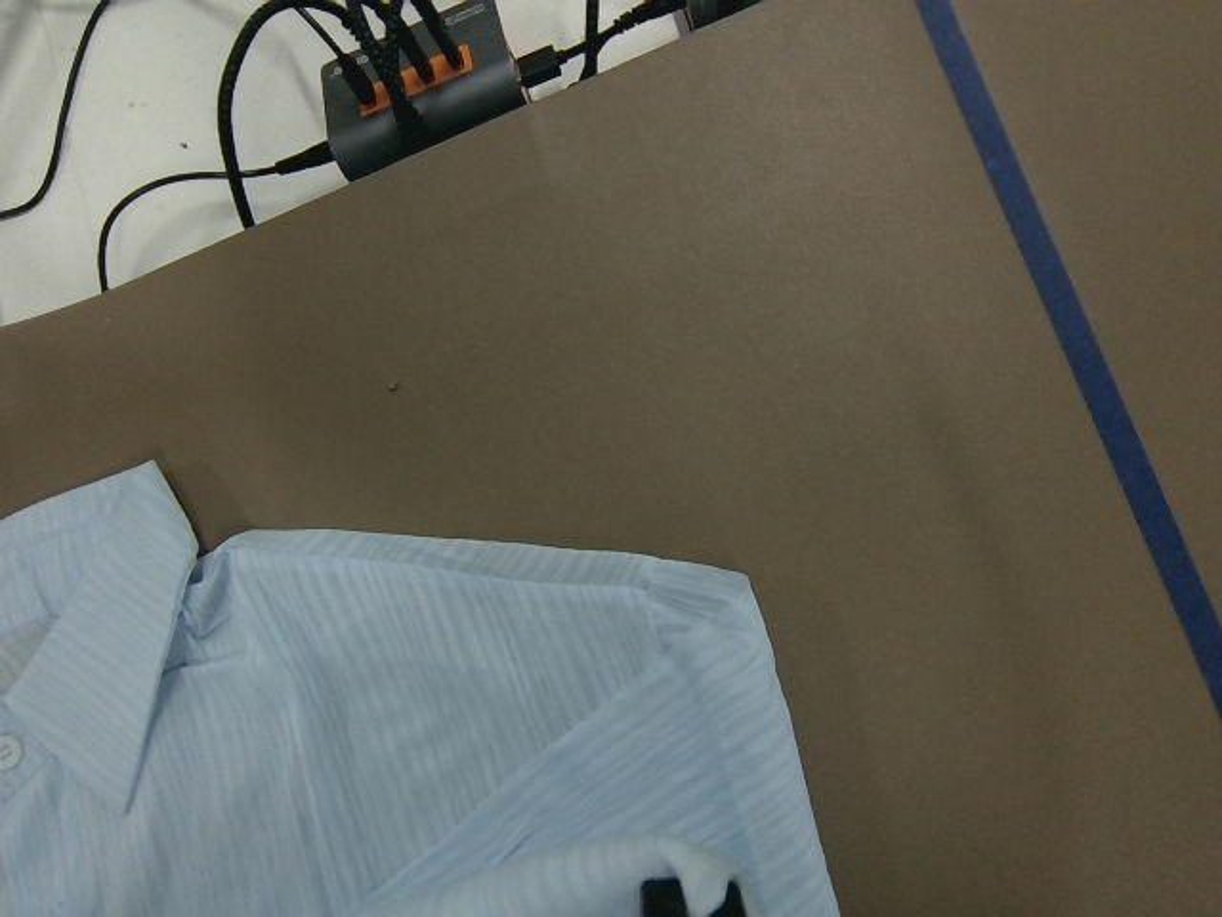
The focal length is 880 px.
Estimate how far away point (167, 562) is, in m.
0.31
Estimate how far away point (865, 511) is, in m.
0.28
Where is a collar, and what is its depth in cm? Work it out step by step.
Pixel: (83, 696)
Endpoints: (96, 483), (104, 796)
Size in the image = sqrt((104 - 96)**2 + (796 - 483)**2) = 313 px
True size ~ 11.2 cm
Depth = focal length * true size / size in the image = 880 * 11.2 / 313 = 31.5 cm
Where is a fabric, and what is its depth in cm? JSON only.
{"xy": [287, 721], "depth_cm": 30.3}
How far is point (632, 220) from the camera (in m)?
0.30
